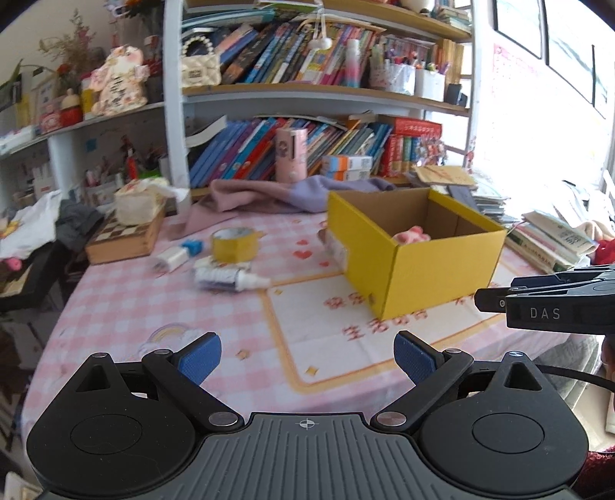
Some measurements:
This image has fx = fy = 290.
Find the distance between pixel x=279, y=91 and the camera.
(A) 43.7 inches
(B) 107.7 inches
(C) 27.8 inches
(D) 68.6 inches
(C)
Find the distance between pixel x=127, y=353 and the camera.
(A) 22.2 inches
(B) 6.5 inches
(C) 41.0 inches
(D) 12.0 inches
(D)
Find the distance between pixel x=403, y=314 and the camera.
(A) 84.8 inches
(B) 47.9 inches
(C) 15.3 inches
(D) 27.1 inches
(C)
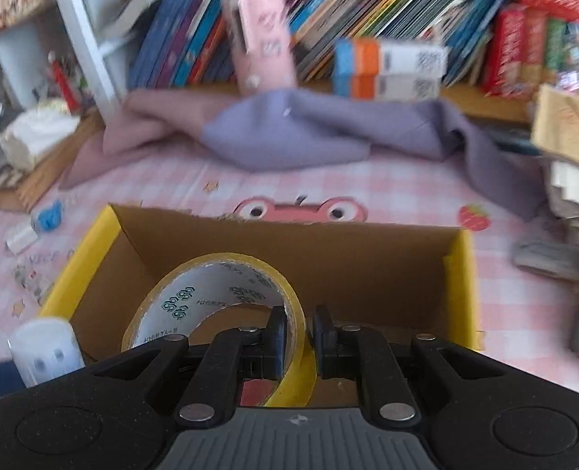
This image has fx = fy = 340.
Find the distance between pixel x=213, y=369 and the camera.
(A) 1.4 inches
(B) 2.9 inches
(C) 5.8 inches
(B)
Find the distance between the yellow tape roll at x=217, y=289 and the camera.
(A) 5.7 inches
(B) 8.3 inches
(A)
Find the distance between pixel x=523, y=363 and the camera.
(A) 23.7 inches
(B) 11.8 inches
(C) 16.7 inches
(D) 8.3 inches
(D)
